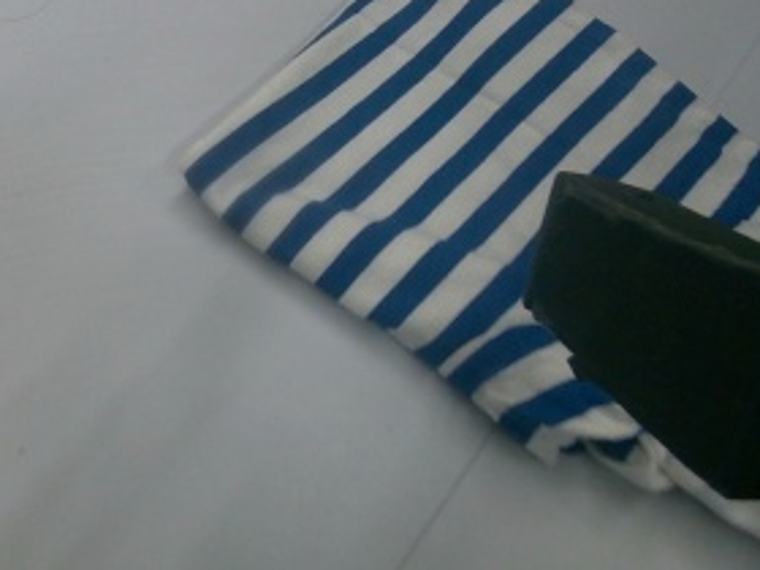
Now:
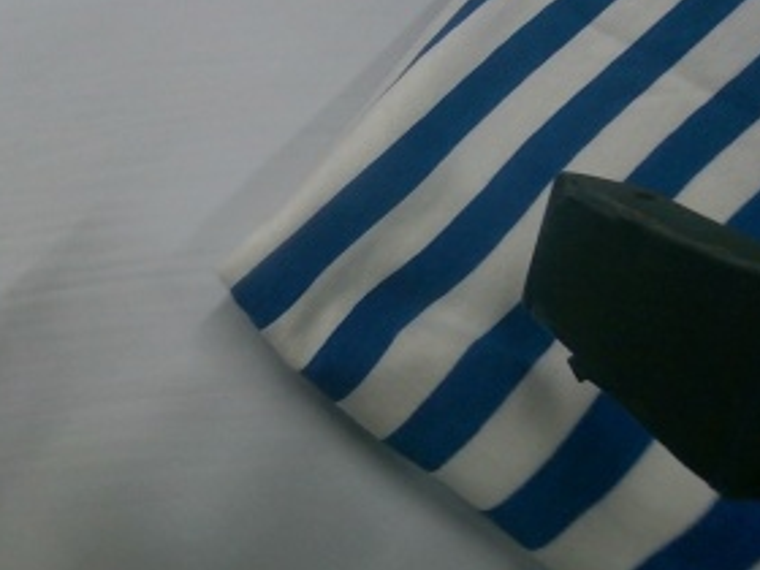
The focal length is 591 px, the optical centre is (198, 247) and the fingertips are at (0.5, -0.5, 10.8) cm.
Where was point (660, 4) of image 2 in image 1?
[471, 57]
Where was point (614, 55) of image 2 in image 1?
[448, 85]
